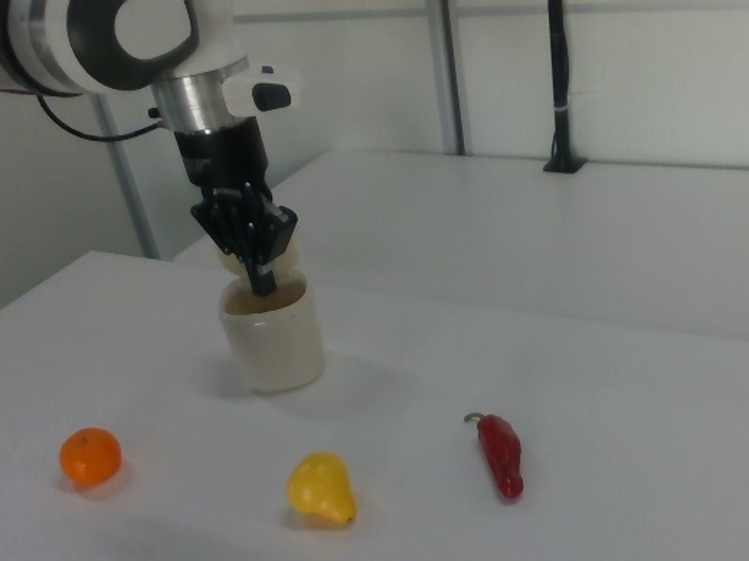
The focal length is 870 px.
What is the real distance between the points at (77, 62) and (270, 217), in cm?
22.1
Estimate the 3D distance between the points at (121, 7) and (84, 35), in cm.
3.4
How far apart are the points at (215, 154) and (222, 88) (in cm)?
6.0
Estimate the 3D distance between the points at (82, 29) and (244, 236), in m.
0.25
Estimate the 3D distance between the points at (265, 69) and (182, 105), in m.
0.08
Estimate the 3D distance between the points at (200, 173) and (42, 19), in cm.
18.5
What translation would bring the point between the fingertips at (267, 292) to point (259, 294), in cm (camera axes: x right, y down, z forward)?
-0.5, 0.2, -1.1
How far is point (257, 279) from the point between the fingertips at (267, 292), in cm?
2.5
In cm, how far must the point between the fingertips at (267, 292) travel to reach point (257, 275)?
2.9
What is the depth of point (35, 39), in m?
0.66
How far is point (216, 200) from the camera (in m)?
0.83
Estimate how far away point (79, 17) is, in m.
0.63
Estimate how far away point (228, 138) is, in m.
0.77
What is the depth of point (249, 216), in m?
0.82
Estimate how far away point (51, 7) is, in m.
0.64
